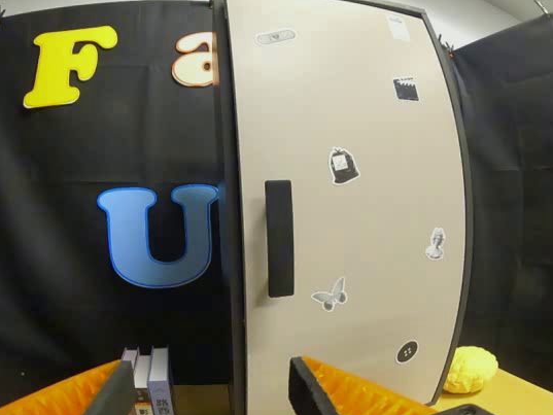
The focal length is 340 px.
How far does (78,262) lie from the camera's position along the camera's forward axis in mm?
730

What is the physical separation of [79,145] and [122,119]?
5.53 inches

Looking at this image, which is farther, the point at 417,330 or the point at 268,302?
the point at 417,330

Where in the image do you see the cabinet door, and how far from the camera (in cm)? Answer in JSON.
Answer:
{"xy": [346, 214], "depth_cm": 40.6}

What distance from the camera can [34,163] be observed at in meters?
0.698

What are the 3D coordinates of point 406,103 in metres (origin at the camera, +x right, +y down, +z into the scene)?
(0.197, -0.169, 0.438)

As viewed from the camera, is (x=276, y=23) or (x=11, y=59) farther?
(x=11, y=59)

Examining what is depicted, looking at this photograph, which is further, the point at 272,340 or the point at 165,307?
the point at 165,307

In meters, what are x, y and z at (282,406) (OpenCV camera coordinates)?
(0.025, 0.318, 0.390)

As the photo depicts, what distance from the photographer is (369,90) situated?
0.422 metres

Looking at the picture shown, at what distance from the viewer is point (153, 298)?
0.786 metres

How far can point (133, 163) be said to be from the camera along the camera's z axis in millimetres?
790

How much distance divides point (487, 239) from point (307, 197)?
42.61 inches

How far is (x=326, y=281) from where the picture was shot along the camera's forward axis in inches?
15.73

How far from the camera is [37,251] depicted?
2.262 feet

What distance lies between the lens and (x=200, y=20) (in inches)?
34.80

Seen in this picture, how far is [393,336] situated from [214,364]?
59.1 centimetres

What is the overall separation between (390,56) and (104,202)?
2.431 feet
